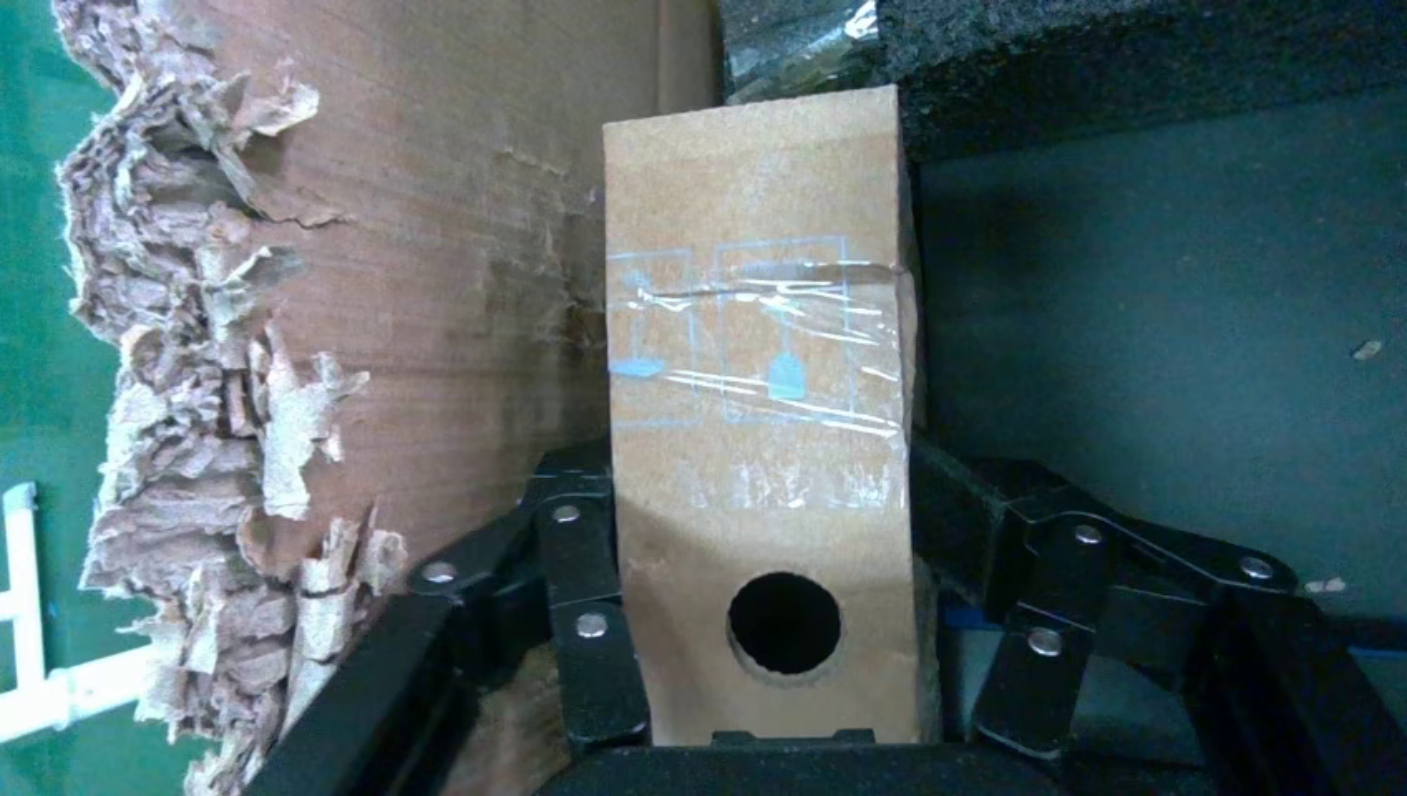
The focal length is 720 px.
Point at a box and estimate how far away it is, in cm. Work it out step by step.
Position in the image: (759, 286)
Endpoints: (611, 425), (908, 414)
Size in the image = √((908 - 611)² + (425 - 414)²) = 297 px
Real size ≈ 5.2 cm
Depth = focal length × real size / size in the image = 720 × 5.2 / 297 = 12.6 cm
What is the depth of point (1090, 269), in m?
0.257
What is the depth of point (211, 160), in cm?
9.7
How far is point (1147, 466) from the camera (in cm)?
25.5
